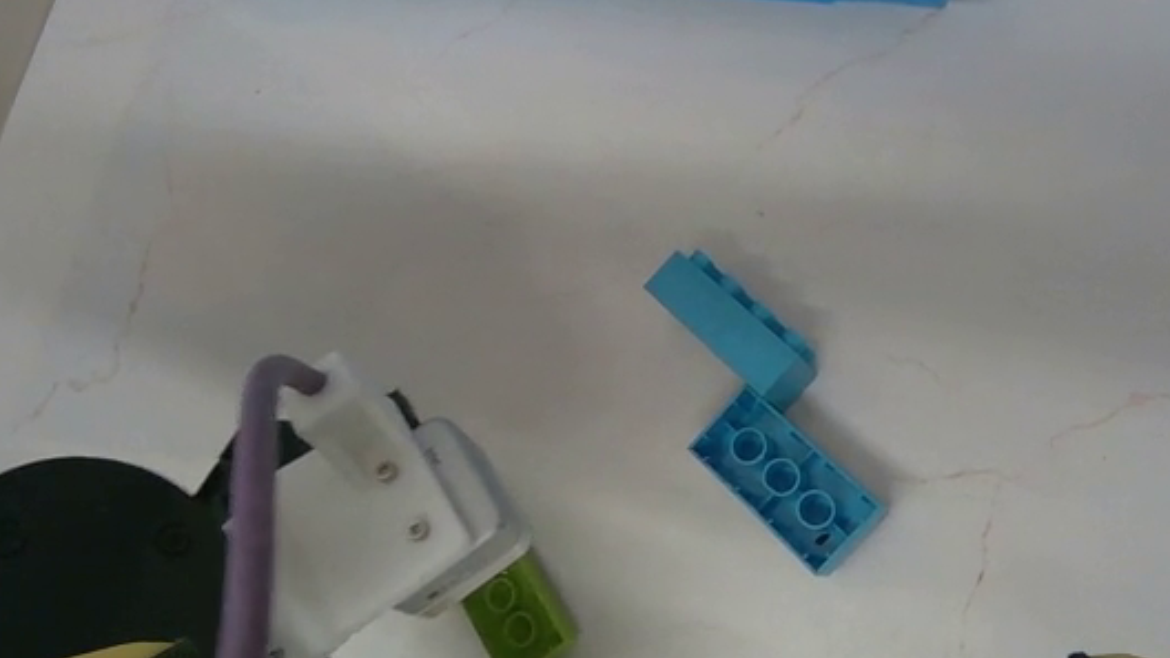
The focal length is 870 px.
Query: If the image is covered over from the bottom upward, is the blue brick located at (772, 357) hidden before the green brick located at (517, 612)?
[A] yes [B] no
Result: B
Query: Suppose the picture is mirrored left-to-right. Is the green brick located at (517, 612) then to the right or left of the blue brick located at (772, 357)?
[A] left [B] right
Result: B
Query: If the image were rotated 180 degrees in its own plane, which side of the blue brick located at (772, 357) would the green brick located at (517, 612) be on, left or right?
[A] left [B] right
Result: B
